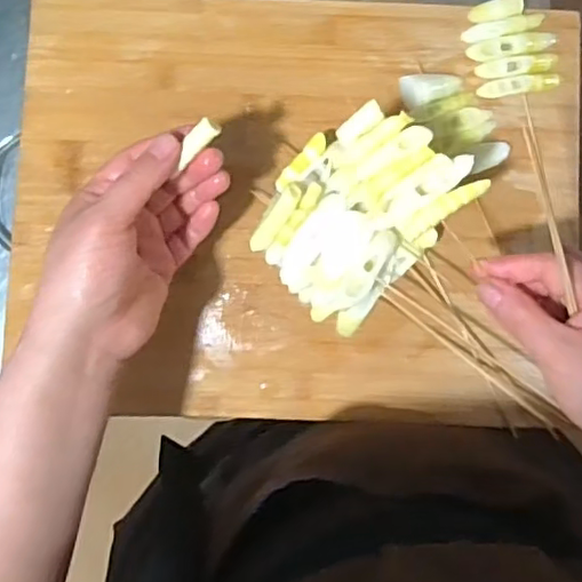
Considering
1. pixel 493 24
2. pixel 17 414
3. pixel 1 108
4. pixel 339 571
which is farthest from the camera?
pixel 1 108

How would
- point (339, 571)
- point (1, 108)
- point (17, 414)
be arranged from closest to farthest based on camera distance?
point (339, 571), point (17, 414), point (1, 108)

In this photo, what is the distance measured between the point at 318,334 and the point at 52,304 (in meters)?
0.19

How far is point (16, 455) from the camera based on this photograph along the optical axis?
1.149ft

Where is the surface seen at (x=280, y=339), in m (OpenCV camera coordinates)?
(-0.006, 0.031, 0.479)

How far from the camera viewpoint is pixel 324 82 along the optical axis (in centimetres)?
46.6

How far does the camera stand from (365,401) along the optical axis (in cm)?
48.4

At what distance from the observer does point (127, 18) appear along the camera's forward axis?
1.541 ft

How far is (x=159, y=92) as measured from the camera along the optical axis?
1.556 ft

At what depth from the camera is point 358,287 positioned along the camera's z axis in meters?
0.44

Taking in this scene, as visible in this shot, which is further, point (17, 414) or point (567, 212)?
point (567, 212)

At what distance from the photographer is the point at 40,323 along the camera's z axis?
0.36 meters

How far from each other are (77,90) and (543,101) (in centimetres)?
33.3

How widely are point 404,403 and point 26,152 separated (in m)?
0.32

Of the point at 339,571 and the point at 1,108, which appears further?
the point at 1,108

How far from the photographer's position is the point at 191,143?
37.1cm

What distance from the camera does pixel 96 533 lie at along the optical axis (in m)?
0.62

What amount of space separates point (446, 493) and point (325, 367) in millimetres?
123

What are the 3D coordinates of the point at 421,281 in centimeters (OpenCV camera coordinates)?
(9.0, -0.8, 46.4)

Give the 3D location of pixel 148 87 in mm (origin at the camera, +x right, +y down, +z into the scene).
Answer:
(-102, -147, 474)

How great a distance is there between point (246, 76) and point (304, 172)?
8.9 centimetres

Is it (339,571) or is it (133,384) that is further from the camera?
(133,384)

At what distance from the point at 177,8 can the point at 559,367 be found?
34.9 centimetres
